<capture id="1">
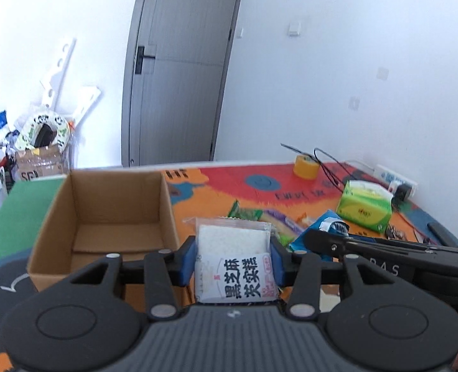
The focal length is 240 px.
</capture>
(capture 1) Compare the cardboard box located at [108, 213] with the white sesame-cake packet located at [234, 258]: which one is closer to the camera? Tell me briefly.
Looks like the white sesame-cake packet.
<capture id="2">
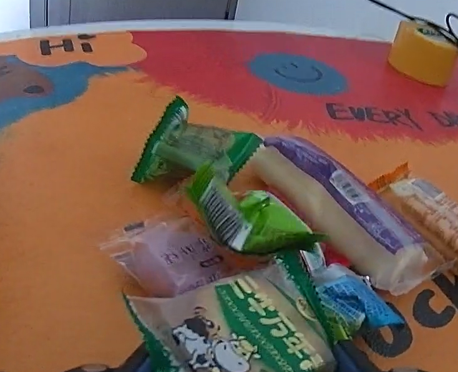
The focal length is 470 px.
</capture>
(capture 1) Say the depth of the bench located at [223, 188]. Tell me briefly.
Estimated at 551 mm.
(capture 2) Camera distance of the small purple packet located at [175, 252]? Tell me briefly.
Depth: 195 mm.
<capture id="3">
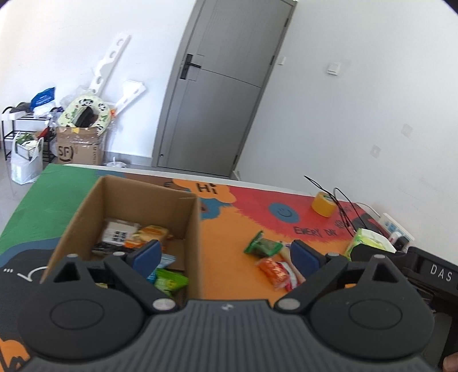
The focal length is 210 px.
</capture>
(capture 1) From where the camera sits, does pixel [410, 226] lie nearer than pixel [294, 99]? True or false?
true
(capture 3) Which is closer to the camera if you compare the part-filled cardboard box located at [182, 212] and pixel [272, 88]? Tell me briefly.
The part-filled cardboard box located at [182, 212] is nearer.
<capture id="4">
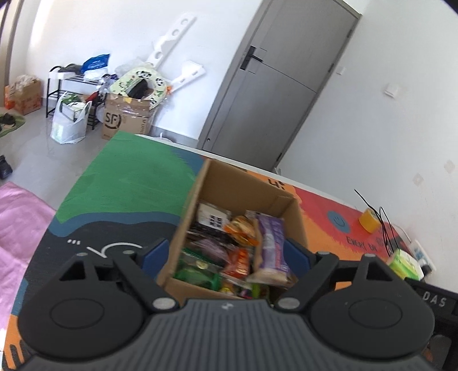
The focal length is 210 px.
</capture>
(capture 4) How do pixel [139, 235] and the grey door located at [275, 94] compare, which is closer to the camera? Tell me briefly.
Looks like pixel [139, 235].
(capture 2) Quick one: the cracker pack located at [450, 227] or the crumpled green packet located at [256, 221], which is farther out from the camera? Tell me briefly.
The cracker pack is the farther one.
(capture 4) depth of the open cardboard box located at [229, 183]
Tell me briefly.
Somewhere near 327 mm.
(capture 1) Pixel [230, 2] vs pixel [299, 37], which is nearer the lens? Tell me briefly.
Going with pixel [299, 37].
